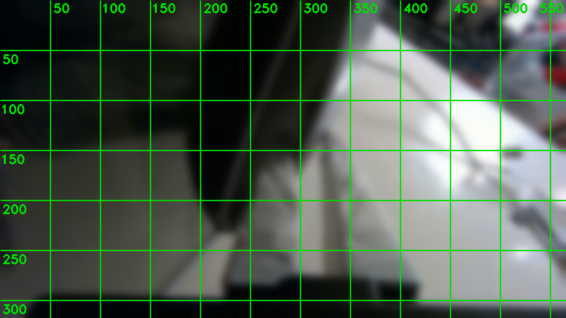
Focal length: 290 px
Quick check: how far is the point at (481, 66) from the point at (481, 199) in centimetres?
Roughly 66.2 centimetres.
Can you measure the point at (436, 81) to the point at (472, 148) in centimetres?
Roughly 14.7 centimetres.
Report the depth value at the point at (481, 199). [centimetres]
Roughly 41.8 centimetres.
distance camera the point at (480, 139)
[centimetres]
Roughly 48.4 centimetres.
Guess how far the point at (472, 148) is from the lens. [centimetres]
Roughly 46.5 centimetres.
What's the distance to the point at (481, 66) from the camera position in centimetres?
Roughly 87.7 centimetres.
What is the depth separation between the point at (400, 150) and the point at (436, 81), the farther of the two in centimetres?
Roughly 11.1 centimetres.
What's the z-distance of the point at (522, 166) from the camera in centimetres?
Roughly 47.8 centimetres.
